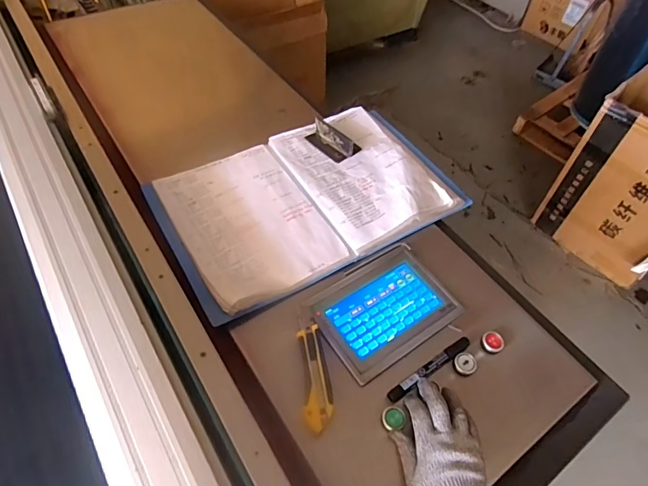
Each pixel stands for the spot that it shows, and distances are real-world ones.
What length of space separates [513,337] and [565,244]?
1.215 metres

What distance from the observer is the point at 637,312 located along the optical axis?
1.470m

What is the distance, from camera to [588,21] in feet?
6.653

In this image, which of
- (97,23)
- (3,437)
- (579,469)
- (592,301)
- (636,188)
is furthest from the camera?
(592,301)

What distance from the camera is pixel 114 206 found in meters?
0.609

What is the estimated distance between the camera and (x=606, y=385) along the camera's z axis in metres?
0.573

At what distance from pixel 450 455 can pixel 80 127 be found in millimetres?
734

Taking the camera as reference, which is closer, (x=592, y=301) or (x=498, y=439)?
(x=498, y=439)

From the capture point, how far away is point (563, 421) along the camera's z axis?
1.782 ft

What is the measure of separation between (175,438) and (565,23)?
2.728 meters

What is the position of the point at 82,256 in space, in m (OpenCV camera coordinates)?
(-0.297, 0.016, 0.538)

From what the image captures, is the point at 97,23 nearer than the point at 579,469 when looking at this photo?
Yes

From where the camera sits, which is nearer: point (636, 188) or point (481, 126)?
point (636, 188)

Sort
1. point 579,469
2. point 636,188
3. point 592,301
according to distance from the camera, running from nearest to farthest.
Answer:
1. point 579,469
2. point 636,188
3. point 592,301

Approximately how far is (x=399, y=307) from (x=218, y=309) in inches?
10.07

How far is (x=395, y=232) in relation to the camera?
0.671m

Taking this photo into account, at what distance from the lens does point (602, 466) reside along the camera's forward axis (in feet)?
3.818

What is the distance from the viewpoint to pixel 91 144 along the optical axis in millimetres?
695

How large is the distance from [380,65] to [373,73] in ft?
0.229

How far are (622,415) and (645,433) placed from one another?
7.9cm

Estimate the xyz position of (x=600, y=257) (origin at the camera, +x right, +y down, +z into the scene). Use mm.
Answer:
(1010, 52, 1508)

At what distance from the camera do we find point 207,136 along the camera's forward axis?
2.789ft

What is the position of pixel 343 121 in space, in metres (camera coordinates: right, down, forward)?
(0.039, -0.241, 0.841)
